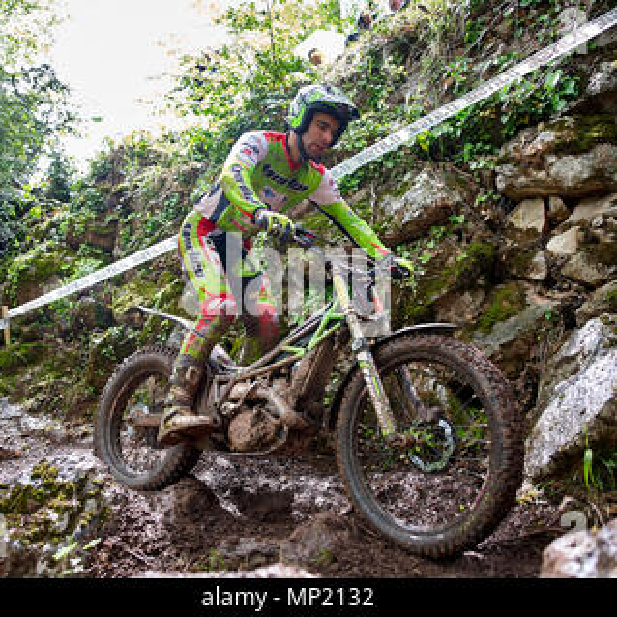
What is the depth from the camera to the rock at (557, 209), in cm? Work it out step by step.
Opposite edges: (555, 196), (555, 226)
True size across the view ≈ 23.6 cm
Apparent size = 226 - 196 = 30 px
Focal length ≈ 470 px
Distance from the camera = focal length * true size / apparent size = 470 * 23.6 / 30 = 369.7 cm
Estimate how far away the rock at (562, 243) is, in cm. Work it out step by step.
Opposite edges: (546, 249), (582, 232)
True size across the view ≈ 30.1 cm
Apparent size = sqrt((582 - 546)^2 + (249 - 232)^2) = 40 px
Distance from the camera = focal length * true size / apparent size = 470 * 30.1 / 40 = 353.7 cm
